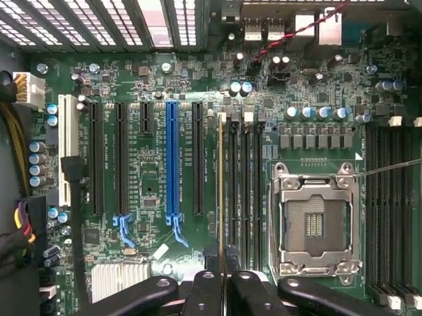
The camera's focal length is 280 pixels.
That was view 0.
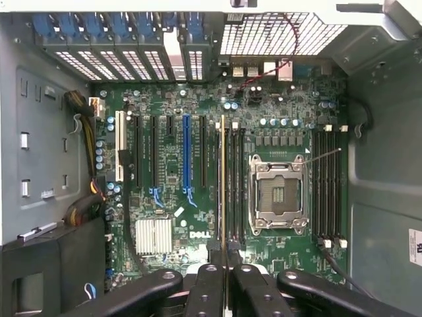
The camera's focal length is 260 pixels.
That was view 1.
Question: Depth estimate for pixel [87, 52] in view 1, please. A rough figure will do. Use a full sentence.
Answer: The camera is separated from pixel [87, 52] in view 1 by 23cm.

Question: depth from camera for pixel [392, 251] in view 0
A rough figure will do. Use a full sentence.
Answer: The depth at pixel [392, 251] in view 0 is 23cm.

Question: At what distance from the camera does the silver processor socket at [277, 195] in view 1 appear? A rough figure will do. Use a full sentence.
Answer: From the lens, the silver processor socket at [277, 195] in view 1 is about 33cm away.

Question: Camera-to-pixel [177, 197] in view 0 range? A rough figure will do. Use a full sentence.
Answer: The depth of pixel [177, 197] in view 0 is 22cm.

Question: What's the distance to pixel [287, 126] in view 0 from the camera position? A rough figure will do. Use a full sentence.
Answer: The estimated depth of pixel [287, 126] in view 0 from the camera is 23cm.

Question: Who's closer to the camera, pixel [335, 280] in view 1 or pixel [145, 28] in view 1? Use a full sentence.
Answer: Pixel [335, 280] in view 1 and pixel [145, 28] in view 1 differ in depth, and the closer of them is pixel [145, 28] in view 1.

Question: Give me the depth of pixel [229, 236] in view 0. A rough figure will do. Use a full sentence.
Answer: Along the camera's viewing axis, pixel [229, 236] in view 0 is 22cm out.

